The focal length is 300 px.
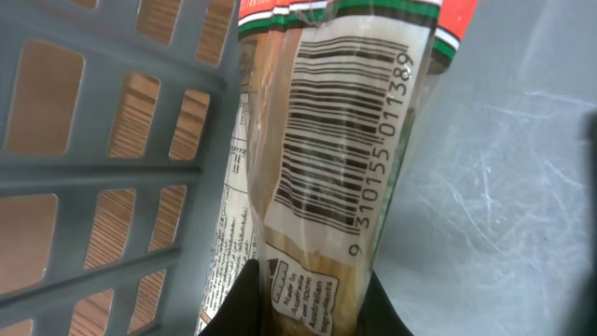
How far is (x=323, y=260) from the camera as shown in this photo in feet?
0.23

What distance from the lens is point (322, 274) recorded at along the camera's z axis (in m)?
0.07
